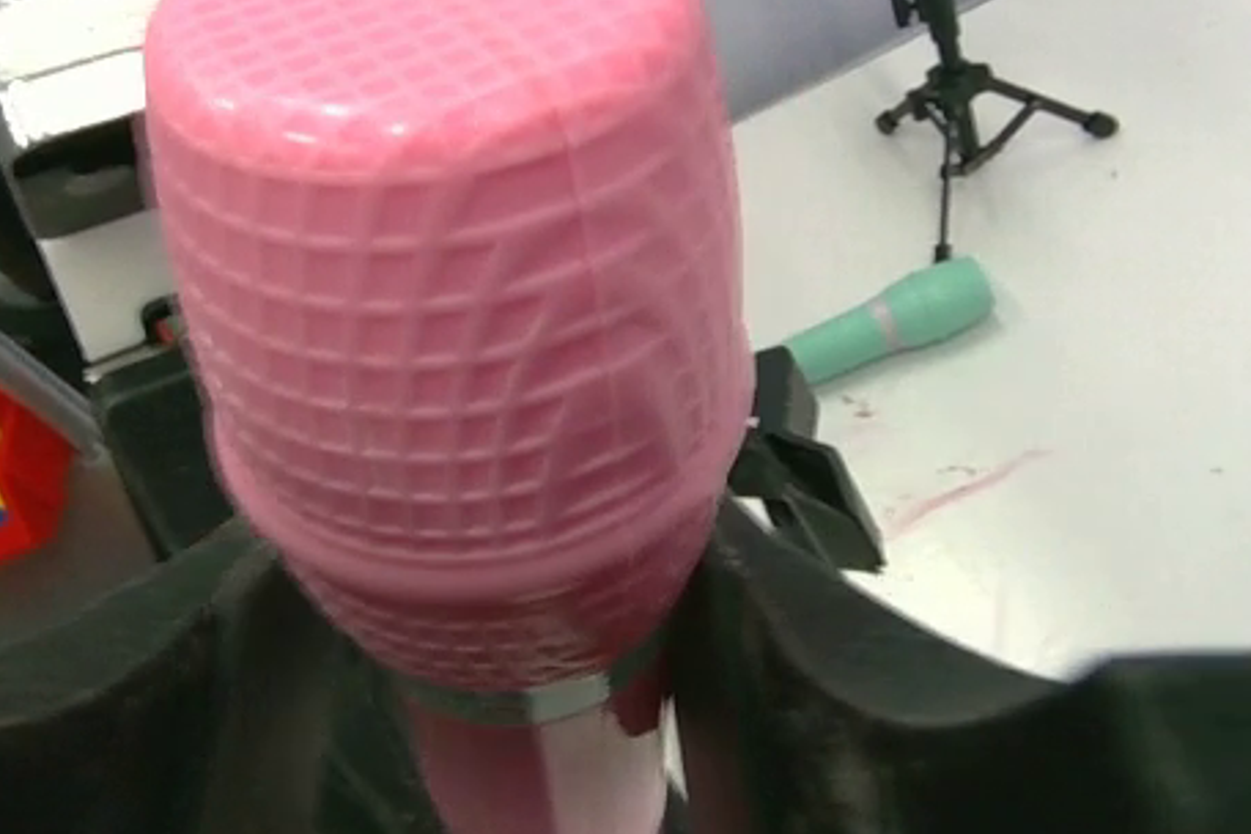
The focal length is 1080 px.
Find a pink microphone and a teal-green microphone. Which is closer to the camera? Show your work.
Pink microphone: pixel (440, 127), depth ≈ 6.7 cm
Teal-green microphone: pixel (934, 303), depth ≈ 66.2 cm
Compare the depths: 6.7 < 66.2
Closer to the camera: pink microphone
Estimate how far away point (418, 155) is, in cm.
6.7
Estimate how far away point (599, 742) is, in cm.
11.6
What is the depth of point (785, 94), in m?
0.931
